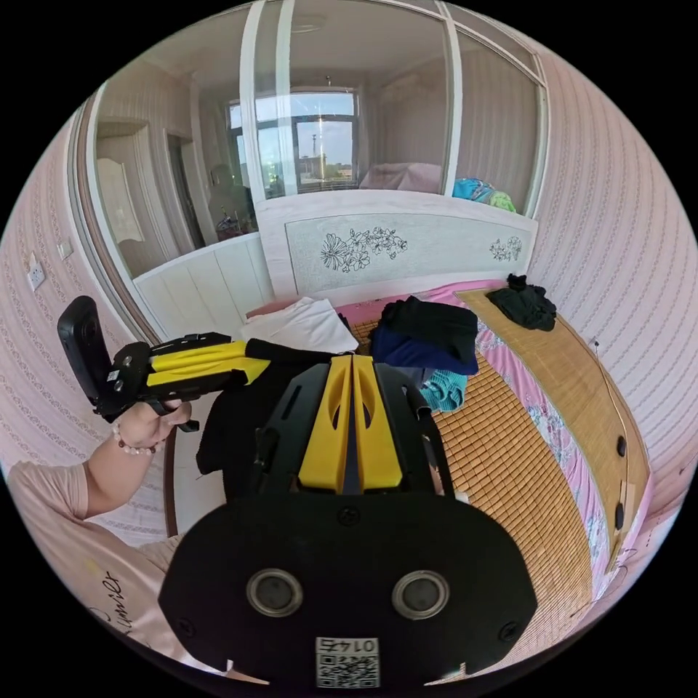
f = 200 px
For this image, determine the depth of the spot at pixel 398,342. Roughly 59.3 cm.
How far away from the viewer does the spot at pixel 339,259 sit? Roughly 84.8 cm.
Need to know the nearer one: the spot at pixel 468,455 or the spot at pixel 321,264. The spot at pixel 468,455.
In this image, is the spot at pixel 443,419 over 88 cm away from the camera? No.
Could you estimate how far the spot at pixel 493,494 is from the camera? Roughly 42.6 cm.
